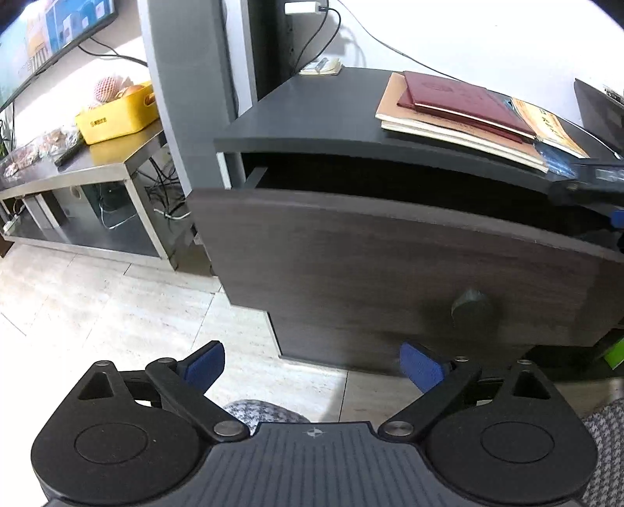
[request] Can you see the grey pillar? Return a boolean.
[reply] True
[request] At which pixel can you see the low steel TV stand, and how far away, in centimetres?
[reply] column 97, row 171, 54.2 cm
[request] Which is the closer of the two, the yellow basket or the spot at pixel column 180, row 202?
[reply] The yellow basket
